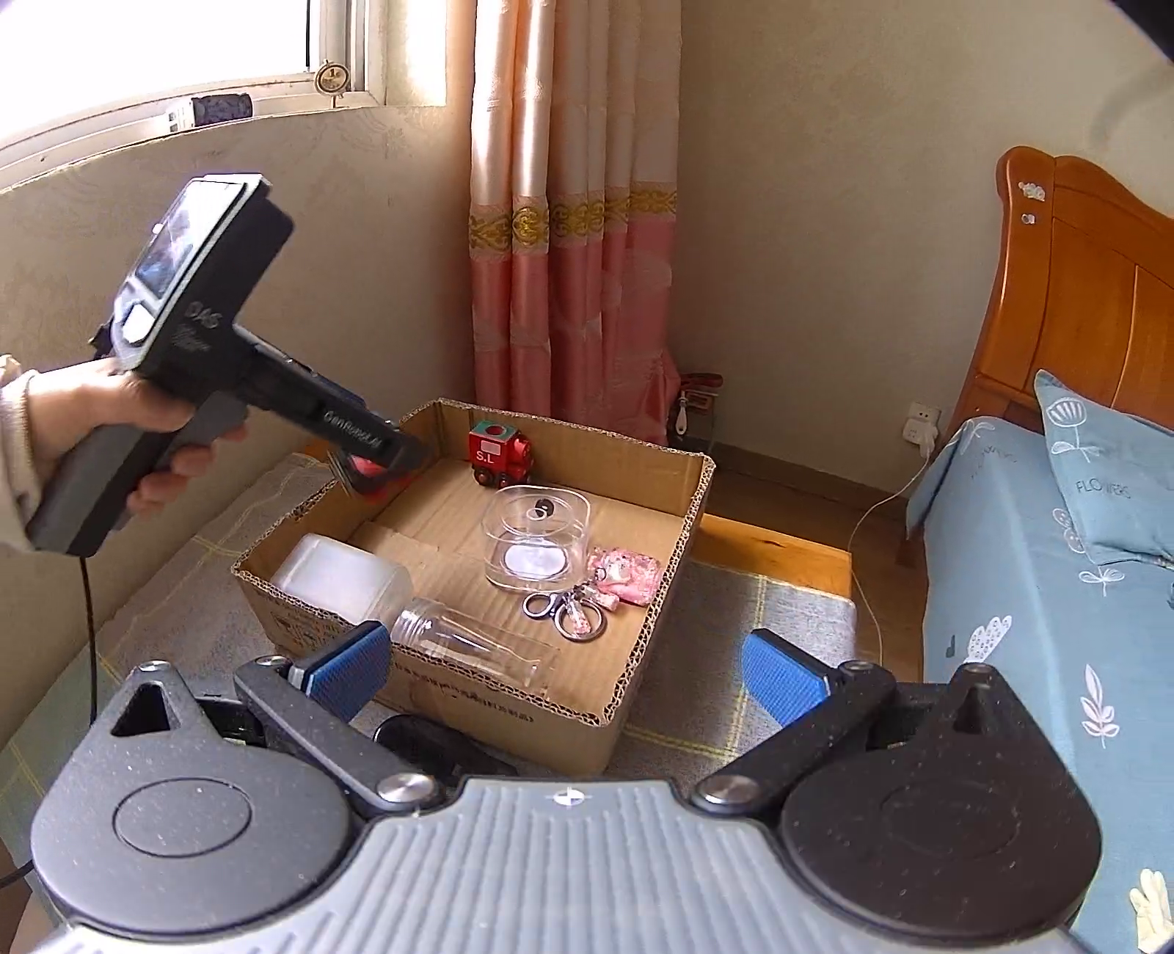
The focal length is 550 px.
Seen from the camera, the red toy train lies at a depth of 44.8 centimeters.
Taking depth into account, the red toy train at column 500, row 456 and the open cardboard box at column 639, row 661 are 23.8 centimeters apart.
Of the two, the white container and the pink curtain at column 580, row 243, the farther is the pink curtain.
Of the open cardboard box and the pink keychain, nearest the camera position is the open cardboard box.
